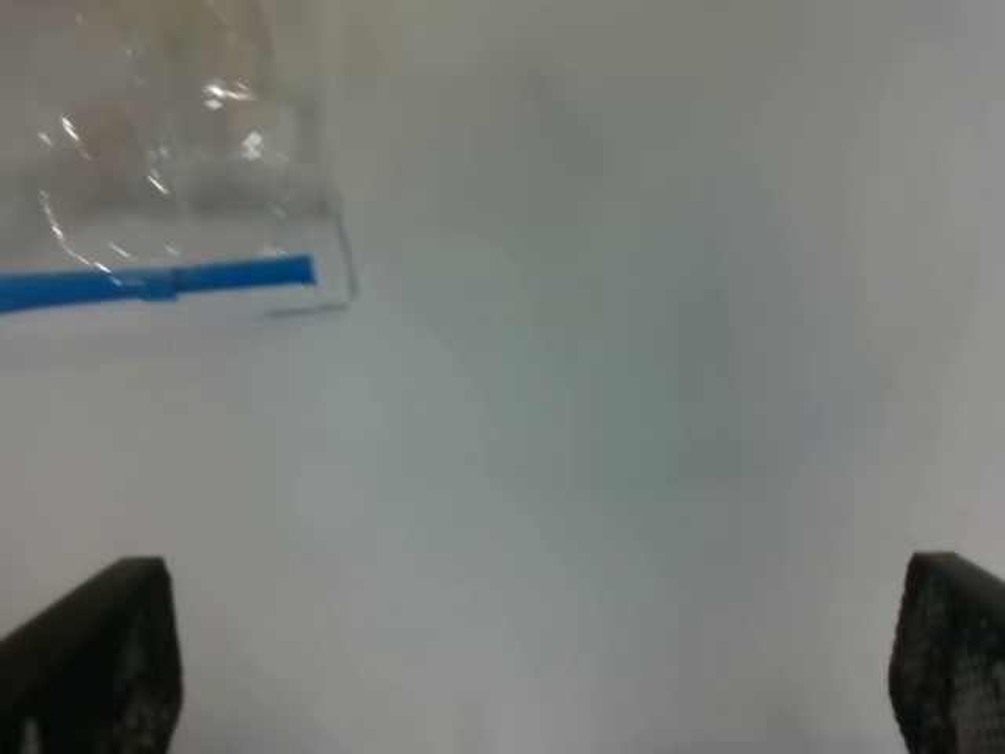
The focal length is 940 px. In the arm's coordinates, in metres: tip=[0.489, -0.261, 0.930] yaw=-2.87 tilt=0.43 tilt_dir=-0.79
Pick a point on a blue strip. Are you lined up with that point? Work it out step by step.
Blue strip: pixel (159, 283)
Where the gripper would land: (646, 461)
Gap right in the image ≈ -0.166 m
Gap up in the image ≈ 0.063 m
Image right, in the arm's axes = (cos(yaw), sin(yaw)) = (cos(-2.87), sin(-2.87)) = (-0.963, -0.268)
Image up, in the arm's axes = (-sin(yaw), cos(yaw)) = (0.268, -0.963)
Move = gap right * image right + gap up * image up = -0.166 * (-0.963, -0.268) + 0.063 * (0.268, -0.963) = (0.177, -0.016) m
Target = tip + move = (0.489, -0.261) + (0.177, -0.016) = (0.666, -0.277) m
Length of the move = sqrt(0.177^2 + (-0.016)^2) = 0.178 m
Lined up (within 0.02 m)? 0.178 >= 0.02, so no
